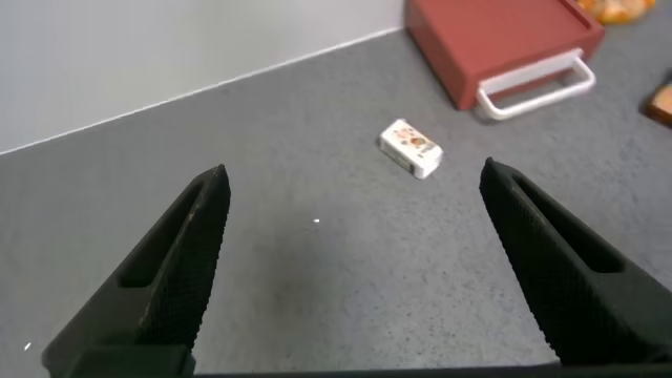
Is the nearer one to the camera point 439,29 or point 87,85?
point 439,29

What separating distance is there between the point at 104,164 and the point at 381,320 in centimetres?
54.2

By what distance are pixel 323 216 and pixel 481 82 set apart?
28.9cm

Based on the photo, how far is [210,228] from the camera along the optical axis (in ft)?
0.338

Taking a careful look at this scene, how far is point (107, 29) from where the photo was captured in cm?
50.9

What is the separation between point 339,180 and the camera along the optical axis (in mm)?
506

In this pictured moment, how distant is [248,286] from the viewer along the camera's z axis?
0.456 meters

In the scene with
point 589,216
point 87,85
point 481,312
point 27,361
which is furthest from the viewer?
point 87,85

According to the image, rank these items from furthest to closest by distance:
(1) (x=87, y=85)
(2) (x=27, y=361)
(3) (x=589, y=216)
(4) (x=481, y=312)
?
1. (1) (x=87, y=85)
2. (2) (x=27, y=361)
3. (3) (x=589, y=216)
4. (4) (x=481, y=312)

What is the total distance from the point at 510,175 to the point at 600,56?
1.929 feet

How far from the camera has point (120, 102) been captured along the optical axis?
621 mm

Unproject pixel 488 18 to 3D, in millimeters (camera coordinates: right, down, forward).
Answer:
(236, -251, 499)

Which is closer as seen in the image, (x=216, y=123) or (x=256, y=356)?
(x=256, y=356)

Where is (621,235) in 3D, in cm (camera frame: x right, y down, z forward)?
(35.4, 5.8, 40.7)

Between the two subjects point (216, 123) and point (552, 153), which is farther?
point (216, 123)

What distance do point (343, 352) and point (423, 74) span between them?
44.3cm

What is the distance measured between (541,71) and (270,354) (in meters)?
0.531

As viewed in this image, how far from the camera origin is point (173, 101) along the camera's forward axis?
2.107 ft

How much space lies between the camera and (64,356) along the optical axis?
6.0cm

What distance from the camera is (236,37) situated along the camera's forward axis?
22.40 inches

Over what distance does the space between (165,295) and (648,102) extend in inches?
25.52

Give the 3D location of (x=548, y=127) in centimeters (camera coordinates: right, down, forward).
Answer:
(31.6, -8.7, 48.6)

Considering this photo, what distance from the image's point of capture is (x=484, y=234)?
17.13 inches
